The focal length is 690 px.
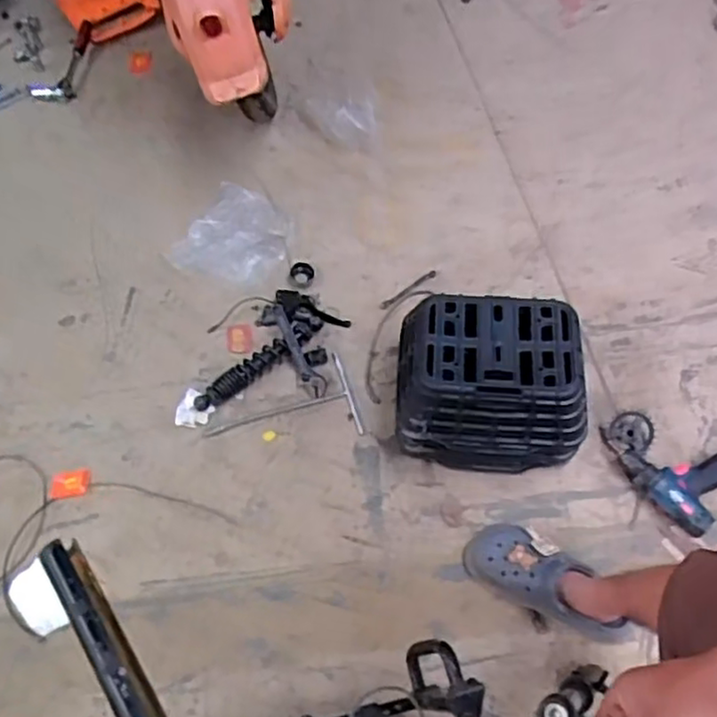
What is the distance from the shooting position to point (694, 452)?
1224mm

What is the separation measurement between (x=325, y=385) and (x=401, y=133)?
68.6 centimetres

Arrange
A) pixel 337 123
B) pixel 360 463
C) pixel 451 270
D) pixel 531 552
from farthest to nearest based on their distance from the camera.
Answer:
1. pixel 337 123
2. pixel 451 270
3. pixel 360 463
4. pixel 531 552

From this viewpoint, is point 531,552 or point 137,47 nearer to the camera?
point 531,552

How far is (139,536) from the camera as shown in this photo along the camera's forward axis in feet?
4.001

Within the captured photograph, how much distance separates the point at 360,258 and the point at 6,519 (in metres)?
0.844

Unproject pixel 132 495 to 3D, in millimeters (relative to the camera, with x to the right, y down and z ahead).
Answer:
(-411, 249, 1250)

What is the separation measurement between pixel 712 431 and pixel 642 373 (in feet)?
0.519

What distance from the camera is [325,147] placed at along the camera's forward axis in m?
1.588

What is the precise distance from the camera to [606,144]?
1.625 meters

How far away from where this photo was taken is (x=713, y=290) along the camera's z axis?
1.385 metres

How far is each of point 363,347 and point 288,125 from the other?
24.10 inches

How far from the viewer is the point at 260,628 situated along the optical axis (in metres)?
1.135

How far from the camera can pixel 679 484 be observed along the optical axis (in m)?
1.164

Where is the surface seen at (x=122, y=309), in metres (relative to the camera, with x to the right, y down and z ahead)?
(-0.499, -0.104, 1.449)

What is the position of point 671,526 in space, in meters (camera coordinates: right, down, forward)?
(0.528, 0.283, 1.157)

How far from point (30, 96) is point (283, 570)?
132.5 cm

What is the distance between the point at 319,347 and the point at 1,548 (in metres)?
0.676

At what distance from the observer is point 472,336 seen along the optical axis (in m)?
1.118

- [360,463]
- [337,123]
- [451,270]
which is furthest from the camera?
[337,123]

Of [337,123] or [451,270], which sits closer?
[451,270]

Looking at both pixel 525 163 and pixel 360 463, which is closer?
pixel 360 463

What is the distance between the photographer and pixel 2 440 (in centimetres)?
131.0
